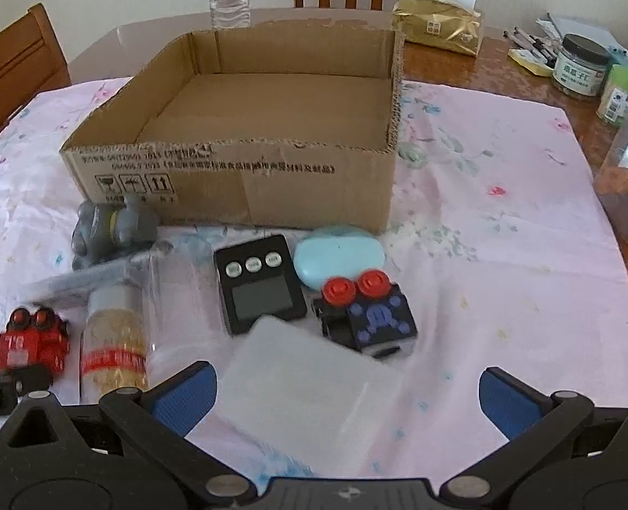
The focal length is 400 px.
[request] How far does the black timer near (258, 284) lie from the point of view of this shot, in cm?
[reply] Approx. 26.3 cm
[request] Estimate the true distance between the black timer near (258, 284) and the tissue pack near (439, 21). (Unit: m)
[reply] Approx. 0.460 m
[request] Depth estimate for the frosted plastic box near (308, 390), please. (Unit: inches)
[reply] Approx. 7.4 in
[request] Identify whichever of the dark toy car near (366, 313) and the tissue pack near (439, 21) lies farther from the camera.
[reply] The tissue pack
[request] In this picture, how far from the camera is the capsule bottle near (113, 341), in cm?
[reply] Approx. 20.3 cm
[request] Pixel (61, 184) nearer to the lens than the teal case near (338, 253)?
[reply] No
